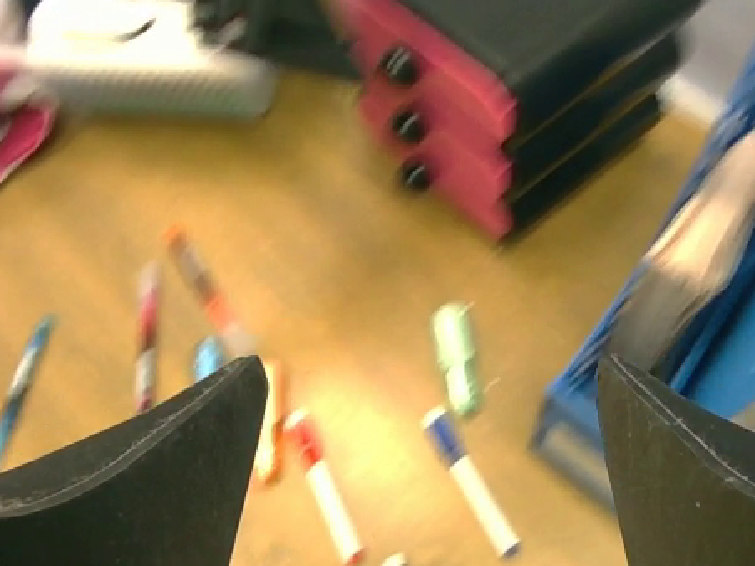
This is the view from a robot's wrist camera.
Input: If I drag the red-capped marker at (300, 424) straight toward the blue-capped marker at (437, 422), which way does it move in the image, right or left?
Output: right
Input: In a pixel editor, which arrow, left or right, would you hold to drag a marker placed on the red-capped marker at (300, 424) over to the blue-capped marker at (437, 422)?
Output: right
